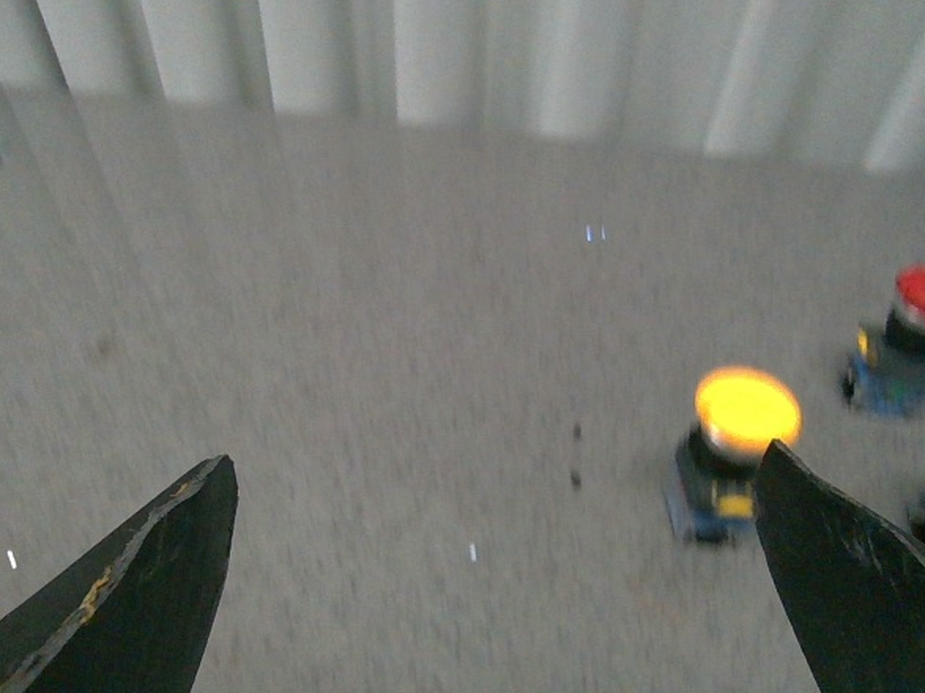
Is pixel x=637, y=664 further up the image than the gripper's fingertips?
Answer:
No.
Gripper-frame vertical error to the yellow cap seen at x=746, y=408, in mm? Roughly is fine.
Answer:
Down: 75 mm.
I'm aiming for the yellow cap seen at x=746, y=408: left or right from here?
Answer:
Right.
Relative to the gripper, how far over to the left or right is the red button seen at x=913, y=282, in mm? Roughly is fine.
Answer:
Right: 227 mm.
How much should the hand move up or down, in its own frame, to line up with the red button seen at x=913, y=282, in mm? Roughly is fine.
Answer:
Down: 58 mm.
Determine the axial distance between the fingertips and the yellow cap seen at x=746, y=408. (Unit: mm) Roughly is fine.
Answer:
About 118 mm.
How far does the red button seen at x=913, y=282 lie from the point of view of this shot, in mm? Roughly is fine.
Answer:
About 303 mm.
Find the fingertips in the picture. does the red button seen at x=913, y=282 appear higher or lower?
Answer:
Higher.
